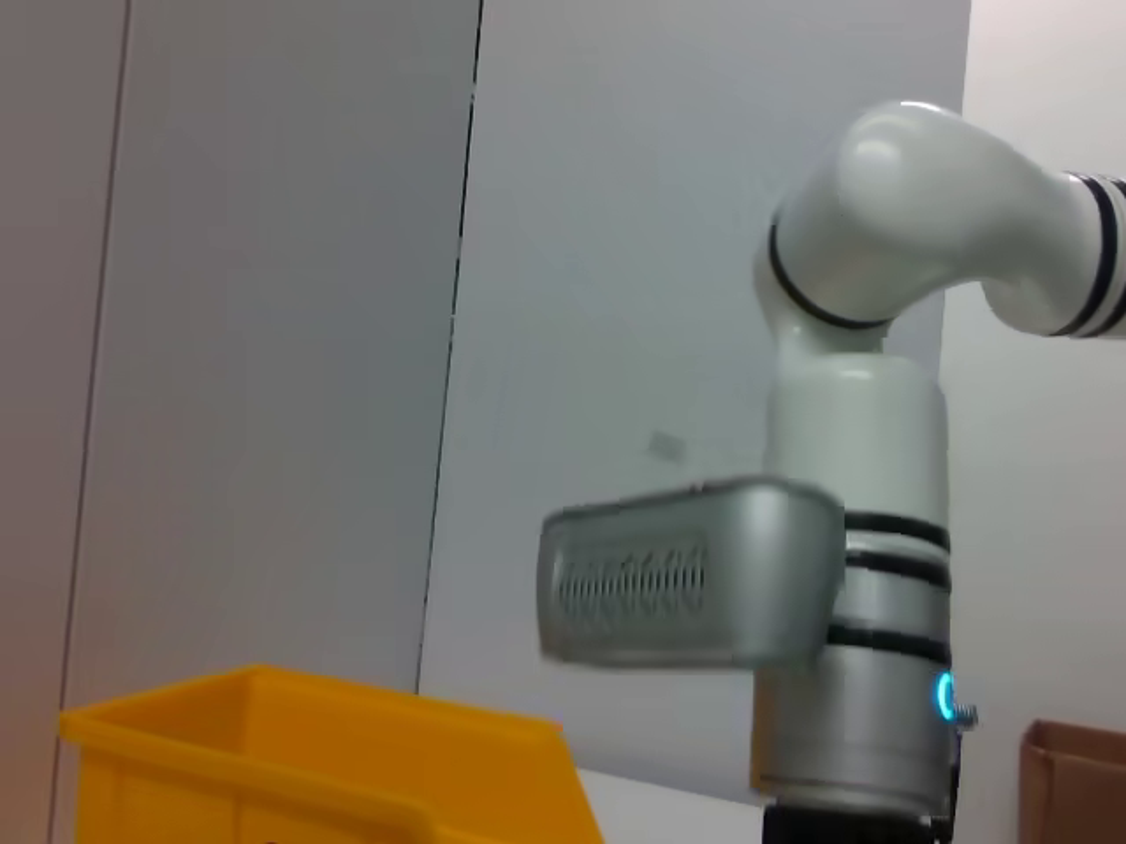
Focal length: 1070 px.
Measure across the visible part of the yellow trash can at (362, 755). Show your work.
True size ~ 22.0 cm
Edge pixels: (81, 755), (569, 755)
Size in the image = 569 - 81 = 488 px
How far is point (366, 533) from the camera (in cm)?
83.2
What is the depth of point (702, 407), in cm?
87.1
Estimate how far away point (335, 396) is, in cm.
76.9
